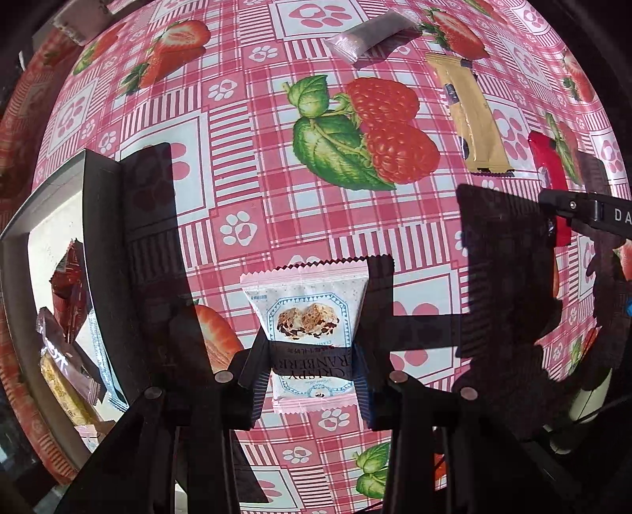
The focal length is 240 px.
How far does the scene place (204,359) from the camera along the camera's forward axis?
226 millimetres

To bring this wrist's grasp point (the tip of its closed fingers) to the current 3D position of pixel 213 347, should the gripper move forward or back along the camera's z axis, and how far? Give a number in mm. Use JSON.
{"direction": "forward", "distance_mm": 95}

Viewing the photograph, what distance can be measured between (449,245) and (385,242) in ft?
0.24

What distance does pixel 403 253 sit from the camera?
22.3 centimetres

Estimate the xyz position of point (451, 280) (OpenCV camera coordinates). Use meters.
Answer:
(0.148, 0.013, 0.226)

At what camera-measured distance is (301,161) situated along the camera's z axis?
0.22 meters

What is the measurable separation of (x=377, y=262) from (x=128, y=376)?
275 millimetres

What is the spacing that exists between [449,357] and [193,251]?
298mm

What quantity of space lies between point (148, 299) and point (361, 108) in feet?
1.00

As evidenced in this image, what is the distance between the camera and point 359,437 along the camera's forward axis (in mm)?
235

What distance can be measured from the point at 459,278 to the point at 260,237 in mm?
209

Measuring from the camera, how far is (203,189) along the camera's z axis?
0.22 m

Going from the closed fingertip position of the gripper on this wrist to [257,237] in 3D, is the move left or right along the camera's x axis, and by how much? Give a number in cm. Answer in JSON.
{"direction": "left", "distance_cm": 4.9}

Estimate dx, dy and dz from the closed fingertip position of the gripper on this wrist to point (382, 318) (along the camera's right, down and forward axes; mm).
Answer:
(70, 14, 97)

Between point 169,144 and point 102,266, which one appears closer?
point 102,266

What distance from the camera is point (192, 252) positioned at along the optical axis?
220mm

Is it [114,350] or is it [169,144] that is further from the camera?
[169,144]

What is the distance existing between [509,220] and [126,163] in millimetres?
472

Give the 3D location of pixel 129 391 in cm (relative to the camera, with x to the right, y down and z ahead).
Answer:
(-17.9, 12.1, 16.8)

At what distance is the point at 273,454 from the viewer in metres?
0.23

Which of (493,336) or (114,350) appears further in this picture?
(493,336)

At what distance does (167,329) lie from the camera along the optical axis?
223mm

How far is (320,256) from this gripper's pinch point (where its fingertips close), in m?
0.10

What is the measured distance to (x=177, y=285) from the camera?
0.727 ft

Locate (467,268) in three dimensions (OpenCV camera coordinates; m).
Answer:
(0.171, -0.001, 0.225)
